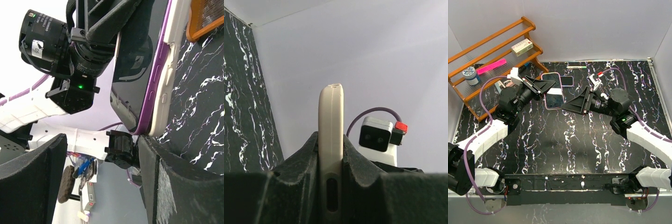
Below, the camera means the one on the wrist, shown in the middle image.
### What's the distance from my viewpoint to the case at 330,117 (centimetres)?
10.4 centimetres

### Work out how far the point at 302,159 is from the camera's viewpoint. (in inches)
3.7 inches

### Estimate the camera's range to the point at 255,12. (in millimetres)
715 millimetres

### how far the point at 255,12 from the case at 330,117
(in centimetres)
76.3 centimetres

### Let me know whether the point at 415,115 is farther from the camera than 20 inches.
Yes

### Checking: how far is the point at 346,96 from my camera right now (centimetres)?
75.8 centimetres

